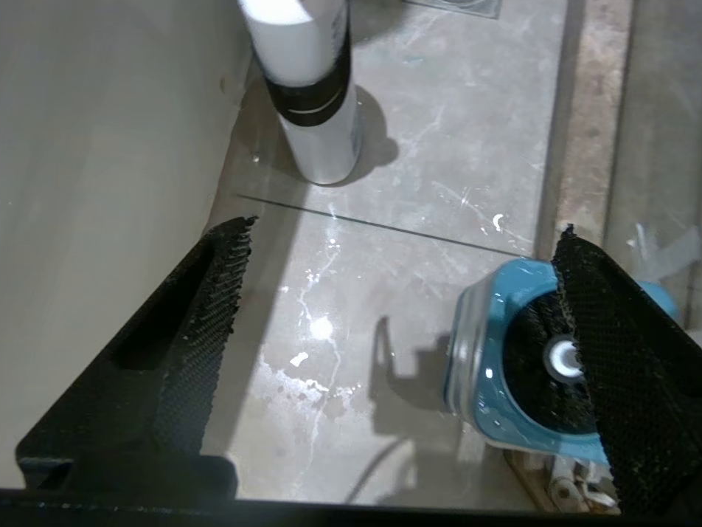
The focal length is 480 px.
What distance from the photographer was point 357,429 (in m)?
0.42

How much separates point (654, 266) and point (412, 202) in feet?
0.71

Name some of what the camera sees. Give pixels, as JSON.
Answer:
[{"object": "blue holder", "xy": [473, 367]}, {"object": "black band", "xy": [313, 94]}]

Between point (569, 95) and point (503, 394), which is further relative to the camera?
point (569, 95)

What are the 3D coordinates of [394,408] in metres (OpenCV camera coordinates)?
(0.039, 0.130, 0.424)

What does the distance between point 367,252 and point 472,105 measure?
0.19 m

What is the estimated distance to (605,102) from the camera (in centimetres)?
42.6

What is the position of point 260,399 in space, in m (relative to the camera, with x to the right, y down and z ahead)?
(-0.080, 0.122, 0.427)

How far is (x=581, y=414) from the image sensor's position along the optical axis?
0.26 meters

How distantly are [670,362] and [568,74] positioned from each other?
453 millimetres

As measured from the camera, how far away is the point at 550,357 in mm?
267

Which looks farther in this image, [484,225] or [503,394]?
[484,225]

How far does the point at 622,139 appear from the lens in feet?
1.37

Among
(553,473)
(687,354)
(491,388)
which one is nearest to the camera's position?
(687,354)

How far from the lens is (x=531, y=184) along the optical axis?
0.46 metres

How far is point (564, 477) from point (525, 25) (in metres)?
0.44

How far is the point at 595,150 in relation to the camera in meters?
0.42

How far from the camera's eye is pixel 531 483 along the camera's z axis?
1.238 feet
